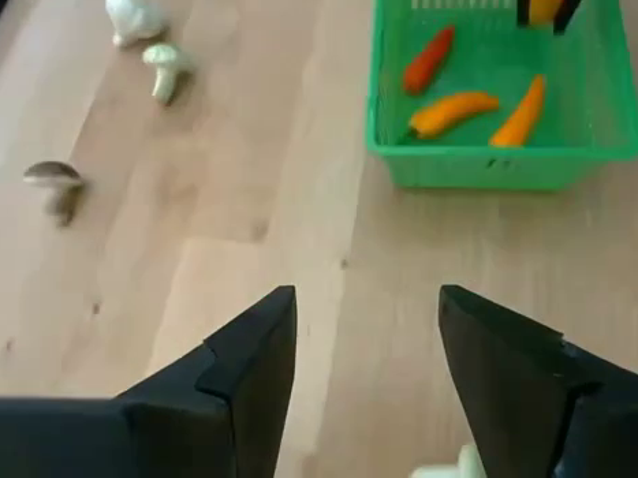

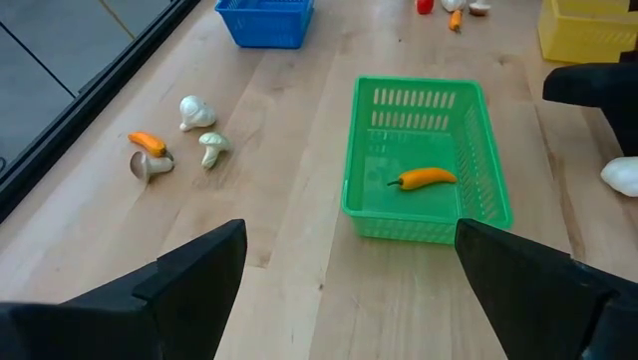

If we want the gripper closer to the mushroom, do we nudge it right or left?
left
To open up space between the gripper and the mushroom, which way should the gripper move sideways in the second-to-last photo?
right
